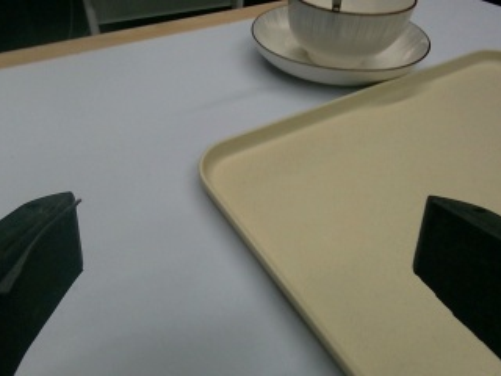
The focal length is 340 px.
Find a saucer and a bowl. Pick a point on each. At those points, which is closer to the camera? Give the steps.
Saucer: pixel (393, 58), depth ≈ 34.0 cm
Bowl: pixel (343, 30), depth ≈ 29.3 cm
Comparison: 29.3 < 34.0
Closer to the camera: bowl
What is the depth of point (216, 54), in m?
0.39
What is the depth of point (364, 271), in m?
0.19
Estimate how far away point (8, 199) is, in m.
0.23
